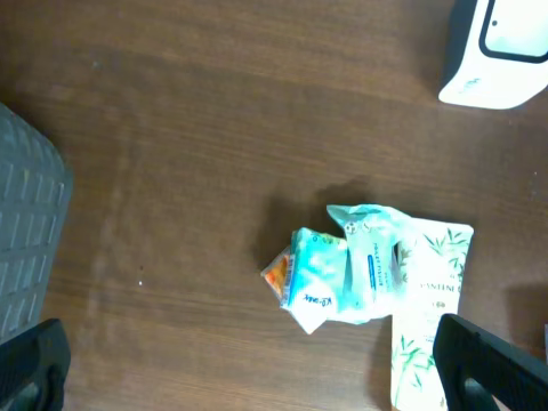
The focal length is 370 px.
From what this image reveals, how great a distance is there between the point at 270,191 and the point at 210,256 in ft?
0.303

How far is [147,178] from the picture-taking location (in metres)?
0.386

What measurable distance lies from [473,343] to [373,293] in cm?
27.5

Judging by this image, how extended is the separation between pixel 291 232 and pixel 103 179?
20.6 cm

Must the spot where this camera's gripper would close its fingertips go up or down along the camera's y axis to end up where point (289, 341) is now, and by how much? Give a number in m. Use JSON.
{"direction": "down", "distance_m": 0.107}

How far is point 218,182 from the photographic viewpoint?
391mm

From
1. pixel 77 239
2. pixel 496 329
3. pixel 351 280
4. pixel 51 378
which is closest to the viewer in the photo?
pixel 51 378

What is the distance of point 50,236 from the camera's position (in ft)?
1.140

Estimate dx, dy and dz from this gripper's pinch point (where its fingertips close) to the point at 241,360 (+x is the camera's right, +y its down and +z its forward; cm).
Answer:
(-2.8, 12.5, 28.3)

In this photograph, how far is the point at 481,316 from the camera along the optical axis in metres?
0.401

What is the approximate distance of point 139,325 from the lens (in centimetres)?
37.3

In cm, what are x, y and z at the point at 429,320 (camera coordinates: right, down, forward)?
(14.9, 11.1, 36.4)

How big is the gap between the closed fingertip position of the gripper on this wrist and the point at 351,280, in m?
0.271

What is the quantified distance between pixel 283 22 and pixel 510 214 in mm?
325

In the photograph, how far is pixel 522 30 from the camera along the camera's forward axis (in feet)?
1.158

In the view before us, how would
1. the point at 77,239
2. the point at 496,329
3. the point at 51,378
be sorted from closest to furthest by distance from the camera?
the point at 51,378
the point at 77,239
the point at 496,329

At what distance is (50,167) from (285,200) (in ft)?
0.740

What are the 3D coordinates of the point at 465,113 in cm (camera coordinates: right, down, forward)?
(21.0, -10.1, 41.9)

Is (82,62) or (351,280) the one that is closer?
(351,280)

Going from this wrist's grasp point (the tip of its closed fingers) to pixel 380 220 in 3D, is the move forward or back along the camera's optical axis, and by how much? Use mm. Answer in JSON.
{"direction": "forward", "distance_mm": 267}

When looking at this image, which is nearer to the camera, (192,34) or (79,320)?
(79,320)

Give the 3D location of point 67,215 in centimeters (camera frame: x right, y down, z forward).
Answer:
(-21.6, 1.0, 37.6)

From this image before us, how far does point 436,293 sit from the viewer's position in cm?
36.5

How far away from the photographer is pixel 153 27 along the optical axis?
0.400 meters

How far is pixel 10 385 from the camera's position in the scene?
0.072 metres

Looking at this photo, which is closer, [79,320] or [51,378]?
[51,378]

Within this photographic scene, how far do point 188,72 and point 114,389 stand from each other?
0.341 meters
